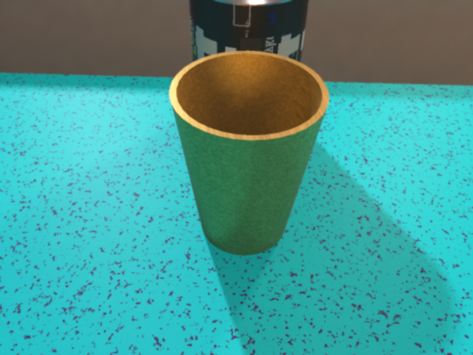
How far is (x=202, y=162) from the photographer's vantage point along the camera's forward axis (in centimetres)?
19.7

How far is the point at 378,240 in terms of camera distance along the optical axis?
10.14 inches

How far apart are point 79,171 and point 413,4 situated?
38.5 cm

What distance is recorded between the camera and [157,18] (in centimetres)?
48.4

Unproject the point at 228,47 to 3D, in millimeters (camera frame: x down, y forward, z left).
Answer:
(-76, 258, 5)

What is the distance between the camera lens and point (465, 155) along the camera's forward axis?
1.030 feet

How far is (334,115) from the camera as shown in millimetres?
346

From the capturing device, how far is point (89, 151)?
31.0cm

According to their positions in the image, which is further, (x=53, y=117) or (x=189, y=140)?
(x=53, y=117)

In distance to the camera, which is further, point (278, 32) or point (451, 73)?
point (451, 73)

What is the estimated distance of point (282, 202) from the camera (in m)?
0.219

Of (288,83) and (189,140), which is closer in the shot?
(189,140)

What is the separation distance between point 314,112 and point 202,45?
96 millimetres

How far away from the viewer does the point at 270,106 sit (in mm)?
240

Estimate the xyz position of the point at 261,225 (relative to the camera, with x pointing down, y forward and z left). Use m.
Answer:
(0.025, 0.226, -0.013)

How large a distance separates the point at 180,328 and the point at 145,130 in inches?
6.34

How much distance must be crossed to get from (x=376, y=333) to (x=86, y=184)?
195 mm
